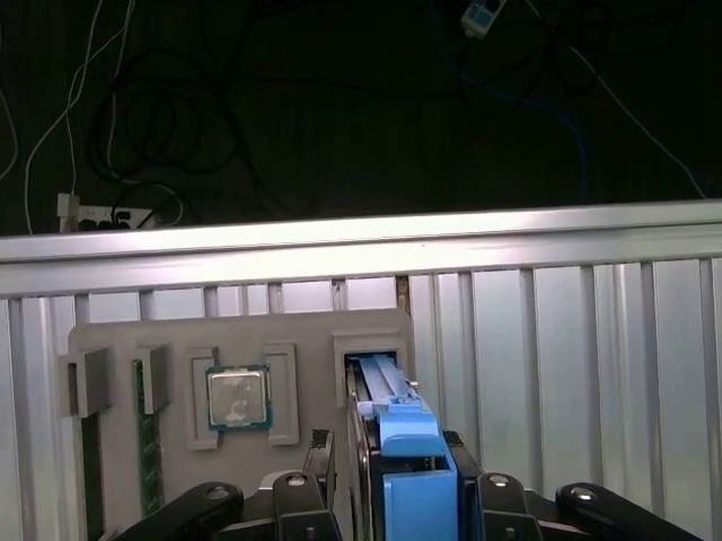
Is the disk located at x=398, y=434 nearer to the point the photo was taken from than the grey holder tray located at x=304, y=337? yes
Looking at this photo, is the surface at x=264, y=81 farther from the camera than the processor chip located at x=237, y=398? yes
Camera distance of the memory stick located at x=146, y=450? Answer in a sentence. It's 24.7 centimeters away.
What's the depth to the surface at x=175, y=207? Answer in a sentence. Its depth is about 109.2 centimeters.
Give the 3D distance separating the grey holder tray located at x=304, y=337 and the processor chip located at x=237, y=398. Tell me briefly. About 5.1 centimeters apart.
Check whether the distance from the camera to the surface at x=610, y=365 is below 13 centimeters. no
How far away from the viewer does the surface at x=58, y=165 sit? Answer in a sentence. It's about 109.1 centimeters away.
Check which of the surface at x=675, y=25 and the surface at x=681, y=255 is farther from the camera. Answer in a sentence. The surface at x=675, y=25 is farther.
